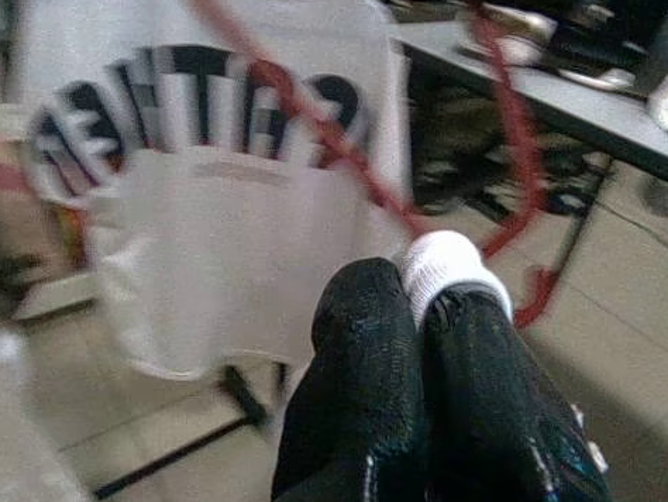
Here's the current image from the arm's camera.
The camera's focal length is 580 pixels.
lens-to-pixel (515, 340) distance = 7.0 centimeters
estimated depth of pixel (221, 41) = 54.6 centimeters
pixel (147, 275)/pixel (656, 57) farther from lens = pixel (147, 275)
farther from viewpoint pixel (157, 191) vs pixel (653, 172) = pixel (157, 191)
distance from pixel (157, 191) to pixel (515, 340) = 59.3 centimeters
